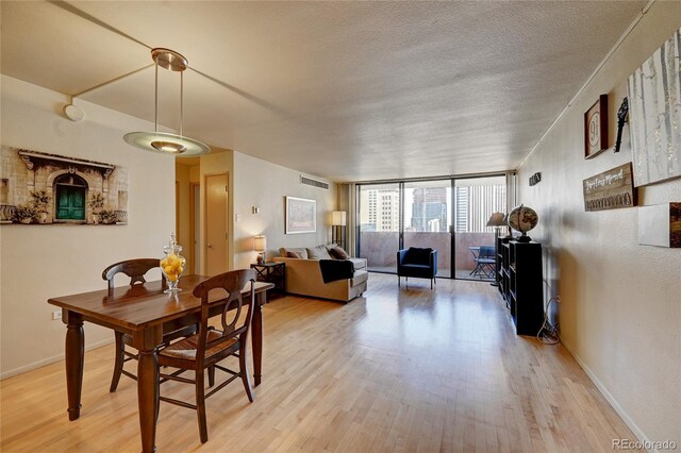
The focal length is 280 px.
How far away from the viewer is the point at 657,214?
1.49 m

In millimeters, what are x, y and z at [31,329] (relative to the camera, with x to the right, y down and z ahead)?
(-2738, 910, 2504)

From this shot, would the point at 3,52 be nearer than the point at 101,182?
Yes

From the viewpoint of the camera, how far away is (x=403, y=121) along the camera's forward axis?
128 inches

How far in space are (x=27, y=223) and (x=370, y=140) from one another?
146 inches

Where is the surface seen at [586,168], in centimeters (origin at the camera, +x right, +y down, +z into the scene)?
(208, -49, 238)

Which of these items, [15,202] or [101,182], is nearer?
[15,202]

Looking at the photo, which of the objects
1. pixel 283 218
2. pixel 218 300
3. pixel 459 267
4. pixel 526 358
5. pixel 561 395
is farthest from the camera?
pixel 459 267

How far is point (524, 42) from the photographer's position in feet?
6.10

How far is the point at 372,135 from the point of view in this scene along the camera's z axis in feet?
12.4

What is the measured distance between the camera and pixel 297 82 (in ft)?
7.83

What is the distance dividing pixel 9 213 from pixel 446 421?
375 centimetres

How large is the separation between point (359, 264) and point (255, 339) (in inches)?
159

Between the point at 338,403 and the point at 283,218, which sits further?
the point at 283,218

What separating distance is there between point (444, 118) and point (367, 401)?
2.88 meters

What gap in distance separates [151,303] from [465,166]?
18.3 feet

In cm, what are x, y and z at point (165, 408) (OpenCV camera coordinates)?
(-123, 128, 198)

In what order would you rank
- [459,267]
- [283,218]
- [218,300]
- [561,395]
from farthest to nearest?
[459,267]
[283,218]
[561,395]
[218,300]

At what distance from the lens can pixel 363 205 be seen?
796 cm

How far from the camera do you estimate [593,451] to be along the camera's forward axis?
5.20ft

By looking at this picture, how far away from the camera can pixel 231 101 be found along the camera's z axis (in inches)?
110

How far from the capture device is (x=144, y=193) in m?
3.33

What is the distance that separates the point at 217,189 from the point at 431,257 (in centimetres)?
415
